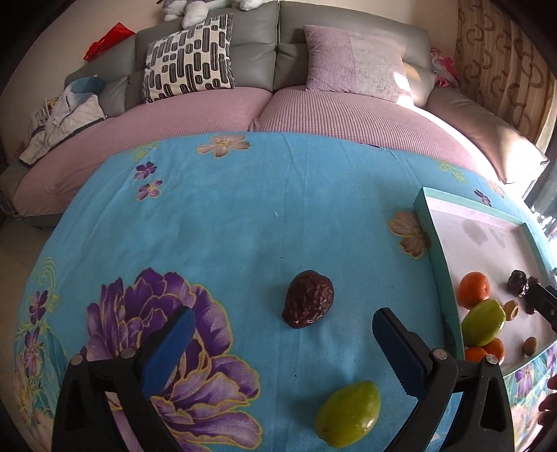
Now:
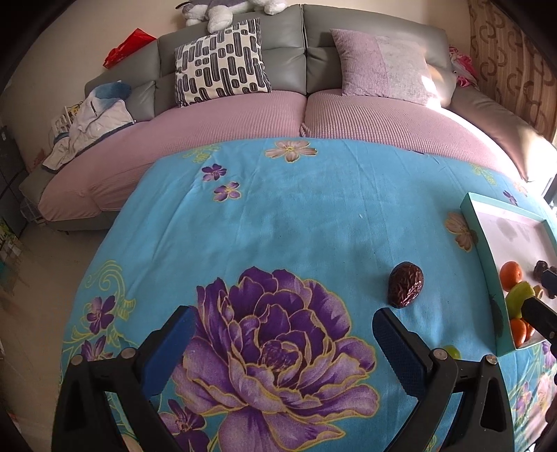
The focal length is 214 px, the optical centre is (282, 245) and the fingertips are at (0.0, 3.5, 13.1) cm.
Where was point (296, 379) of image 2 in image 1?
[170, 390]
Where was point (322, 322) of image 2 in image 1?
[200, 334]
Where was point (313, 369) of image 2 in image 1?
[186, 384]
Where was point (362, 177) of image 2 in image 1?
[292, 171]
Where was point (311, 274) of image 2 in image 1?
[201, 279]
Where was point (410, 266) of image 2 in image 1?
[311, 276]
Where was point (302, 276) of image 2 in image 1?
[191, 280]
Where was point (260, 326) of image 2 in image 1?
[143, 330]
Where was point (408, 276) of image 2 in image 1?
[305, 290]
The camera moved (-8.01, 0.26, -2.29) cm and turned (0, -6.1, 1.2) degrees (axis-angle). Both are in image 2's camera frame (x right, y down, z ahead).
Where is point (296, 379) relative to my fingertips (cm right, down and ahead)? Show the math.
Same point in image 1: (170, 390)
Lens distortion: too large to triangulate
Depth by eye ≈ 14.8 cm
Right of the camera ≈ 1.1 cm
Down from the camera ≈ 10.8 cm
From the fingertips = (right, down, depth) − fingertips = (1.1, 10.8, 14.8) − (0.0, 3.5, 13.1) = (1.1, 7.3, 1.7) cm
Between the fingers? no
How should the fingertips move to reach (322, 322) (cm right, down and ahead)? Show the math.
Same point in image 1: (200, 334)
Lens distortion: too large to triangulate
Depth by eye ≈ 17.5 cm
Right of the camera ≈ 3.5 cm
Down from the camera ≈ 6.7 cm
From the fingertips = (right, down, depth) − fingertips = (3.5, 6.7, 17.5) − (0.0, 3.5, 13.1) = (3.5, 3.2, 4.4) cm
Between the fingers? no
